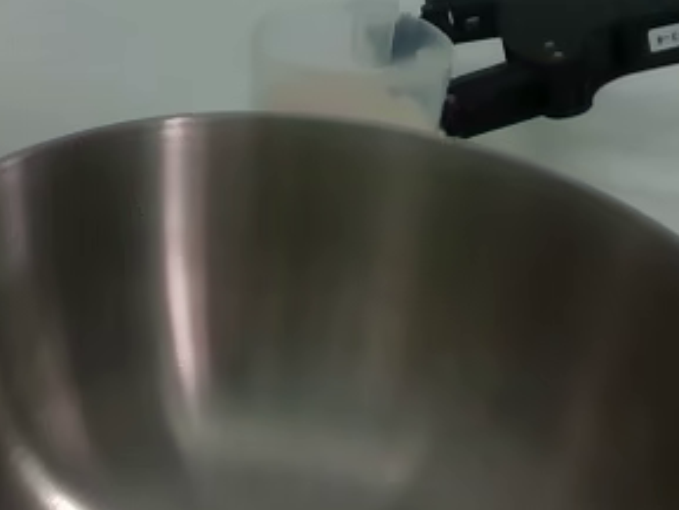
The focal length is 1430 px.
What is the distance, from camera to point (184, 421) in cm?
40.5

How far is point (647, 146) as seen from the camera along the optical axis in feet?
2.029

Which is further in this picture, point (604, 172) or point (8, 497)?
point (604, 172)

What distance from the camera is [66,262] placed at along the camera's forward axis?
38.0cm

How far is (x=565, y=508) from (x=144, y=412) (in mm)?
114

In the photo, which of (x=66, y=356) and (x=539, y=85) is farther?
(x=539, y=85)

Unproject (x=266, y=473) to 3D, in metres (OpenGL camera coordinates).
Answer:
(-0.020, -0.061, -0.403)

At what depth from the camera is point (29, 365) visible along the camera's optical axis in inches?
14.69

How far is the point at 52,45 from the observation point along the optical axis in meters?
0.641

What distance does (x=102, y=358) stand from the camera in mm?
391

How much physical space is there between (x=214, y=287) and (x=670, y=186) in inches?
9.97

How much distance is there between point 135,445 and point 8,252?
6.7 centimetres

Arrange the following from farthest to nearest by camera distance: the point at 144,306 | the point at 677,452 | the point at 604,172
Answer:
the point at 604,172
the point at 144,306
the point at 677,452

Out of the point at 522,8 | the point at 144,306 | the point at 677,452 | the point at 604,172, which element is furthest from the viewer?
the point at 604,172

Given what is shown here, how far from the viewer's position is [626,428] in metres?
0.372

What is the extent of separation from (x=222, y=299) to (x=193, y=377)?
23mm

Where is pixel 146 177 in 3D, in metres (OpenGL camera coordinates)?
(-0.053, 0.021, -0.389)

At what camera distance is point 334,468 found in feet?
1.333

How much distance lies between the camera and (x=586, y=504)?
0.377 meters

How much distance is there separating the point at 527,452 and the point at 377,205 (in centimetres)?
7.7

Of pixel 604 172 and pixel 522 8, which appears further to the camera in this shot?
pixel 604 172

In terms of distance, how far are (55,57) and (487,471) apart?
1.053ft

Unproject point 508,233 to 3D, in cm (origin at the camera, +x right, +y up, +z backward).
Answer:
(4.5, 0.6, -39.2)
